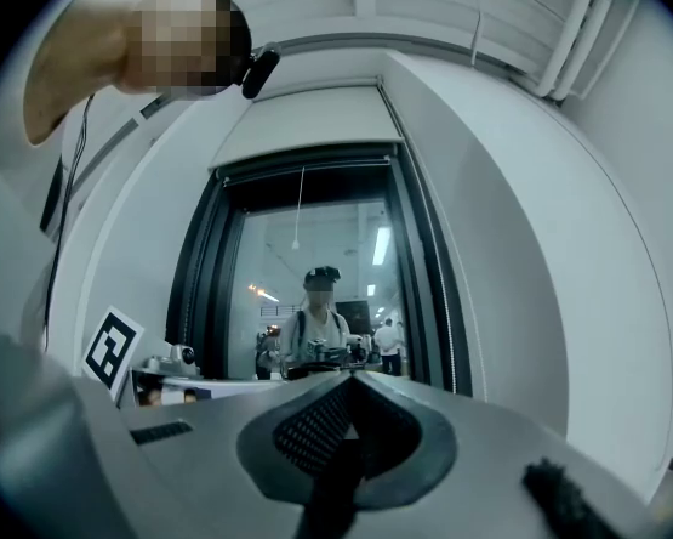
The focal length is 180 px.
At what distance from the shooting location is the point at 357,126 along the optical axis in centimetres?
59.0

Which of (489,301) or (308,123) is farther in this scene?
(308,123)

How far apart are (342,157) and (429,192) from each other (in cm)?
32.4

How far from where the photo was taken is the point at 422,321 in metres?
0.385

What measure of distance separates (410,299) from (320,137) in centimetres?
61.3

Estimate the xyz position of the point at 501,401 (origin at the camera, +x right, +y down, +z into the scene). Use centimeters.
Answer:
(26.6, 21.4, 18.7)

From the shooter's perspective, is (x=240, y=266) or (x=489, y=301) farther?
(x=240, y=266)

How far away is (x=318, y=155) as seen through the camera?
1.937ft

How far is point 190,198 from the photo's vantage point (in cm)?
52.2

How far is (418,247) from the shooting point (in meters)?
0.443

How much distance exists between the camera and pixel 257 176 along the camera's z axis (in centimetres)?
61.9

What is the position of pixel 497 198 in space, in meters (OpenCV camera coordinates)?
(0.245, -0.114, 0.213)

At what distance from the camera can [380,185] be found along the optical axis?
2.146 ft

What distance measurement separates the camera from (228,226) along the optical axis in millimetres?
677

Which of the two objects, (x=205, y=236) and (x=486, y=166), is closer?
(x=486, y=166)

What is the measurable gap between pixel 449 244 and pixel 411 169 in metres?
0.284

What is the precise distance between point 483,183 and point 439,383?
0.412 m

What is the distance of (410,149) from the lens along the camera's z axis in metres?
0.535

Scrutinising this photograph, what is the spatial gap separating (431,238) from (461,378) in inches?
13.01

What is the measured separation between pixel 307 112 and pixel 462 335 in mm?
999

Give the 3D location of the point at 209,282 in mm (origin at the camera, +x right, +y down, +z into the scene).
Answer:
(-425, 38, 552)
